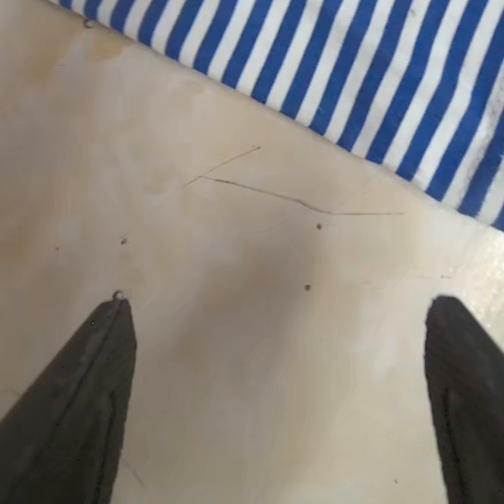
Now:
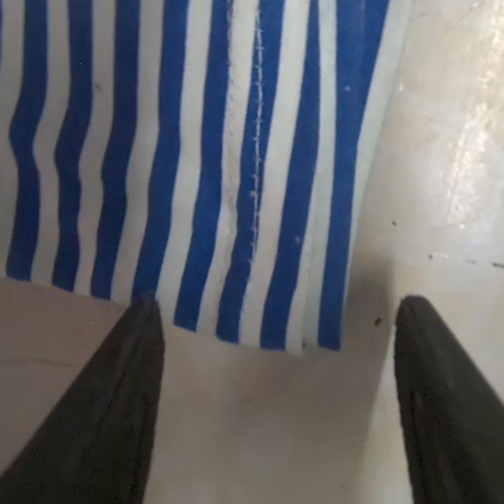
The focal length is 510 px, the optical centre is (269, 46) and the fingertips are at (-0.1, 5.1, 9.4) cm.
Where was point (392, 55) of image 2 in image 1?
out of view
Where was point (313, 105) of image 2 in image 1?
out of view
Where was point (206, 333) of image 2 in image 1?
[449, 205]
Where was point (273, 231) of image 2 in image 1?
out of view
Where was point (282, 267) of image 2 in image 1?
out of view
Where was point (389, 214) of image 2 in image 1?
out of view
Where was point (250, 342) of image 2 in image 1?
[487, 217]
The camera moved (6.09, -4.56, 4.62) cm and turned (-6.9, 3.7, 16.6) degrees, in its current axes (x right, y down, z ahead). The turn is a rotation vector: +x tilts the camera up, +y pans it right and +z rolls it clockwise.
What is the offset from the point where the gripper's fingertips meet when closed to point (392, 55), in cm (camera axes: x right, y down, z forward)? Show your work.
Match in image 1: out of view, so can't triangulate
Depth ≈ 9.8 cm
Right of the camera = (x - centre x) · depth / focal length = (392 - 269) · 9.8 / 510 = 2.4 cm
Down from the camera = (y - centre y) · depth / focal length = (55 - 46) · 9.8 / 510 = 0.2 cm
From the fingertips = (right, down, depth) - fingertips = (2.4, 0.2, 9.8) - (-0.1, 5.1, 9.4) = (2.5, -4.9, 0.4) cm
Would closing now pinch that exact spot? no
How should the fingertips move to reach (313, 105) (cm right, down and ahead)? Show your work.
Match in image 1: out of view, so can't triangulate
Depth ≈ 10.1 cm
Right of the camera = (x - centre x) · depth / focal length = (313 - 269) · 10.1 / 510 = 0.9 cm
Down from the camera = (y - centre y) · depth / focal length = (105 - 46) · 10.1 / 510 = 1.2 cm
From the fingertips = (right, down, depth) - fingertips = (0.9, 1.2, 10.1) - (-0.1, 5.1, 9.4) = (1.0, -3.9, 0.7) cm
Would closing now pinch that exact spot? no
